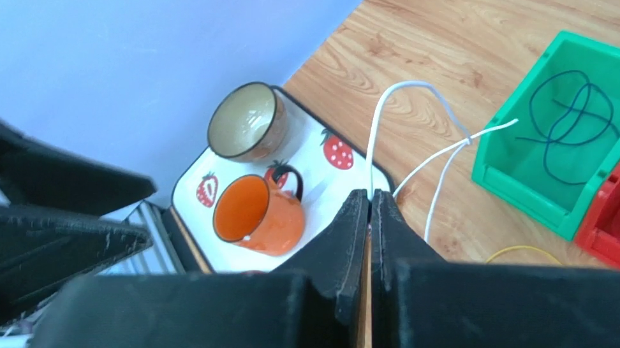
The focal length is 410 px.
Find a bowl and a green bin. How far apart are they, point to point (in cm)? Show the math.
Bowl: pixel (243, 122), depth ≈ 65.8 cm
Green bin: pixel (522, 189), depth ≈ 41.2 cm
Difference across the image ≈ 36.4 cm
Depth difference = 65.8 − 41.2 = 24.6 cm
Total distance = √(difference across the image² + depth difference²) = √(36.4² + 24.6²) = 43.9 cm
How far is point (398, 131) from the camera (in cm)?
56.6
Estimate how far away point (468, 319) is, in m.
0.03
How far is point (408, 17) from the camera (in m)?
0.65
